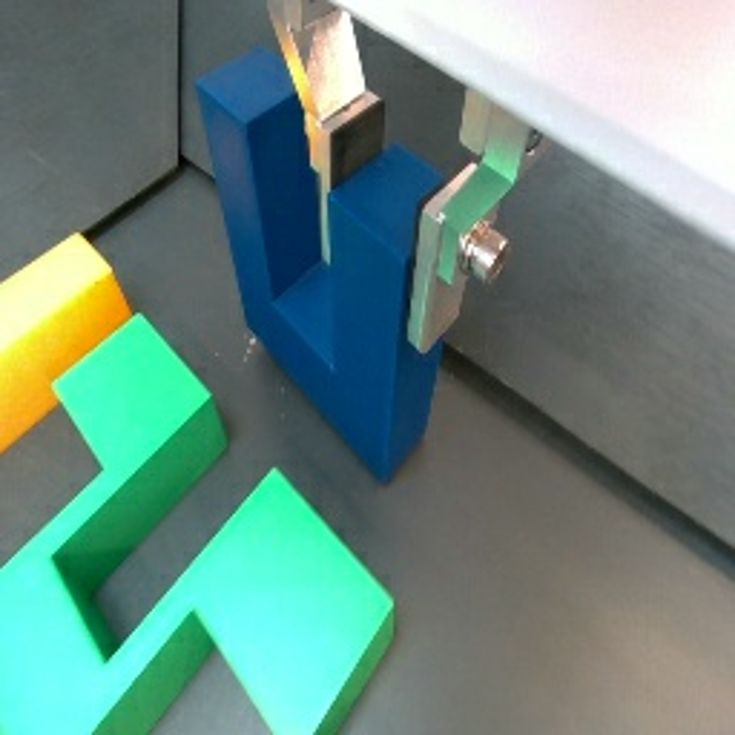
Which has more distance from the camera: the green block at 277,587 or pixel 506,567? pixel 506,567
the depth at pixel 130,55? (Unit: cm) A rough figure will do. 31
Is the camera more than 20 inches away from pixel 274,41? No
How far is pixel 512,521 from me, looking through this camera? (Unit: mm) 192
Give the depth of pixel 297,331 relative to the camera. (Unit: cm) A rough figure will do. 21
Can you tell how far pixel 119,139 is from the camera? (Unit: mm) 305
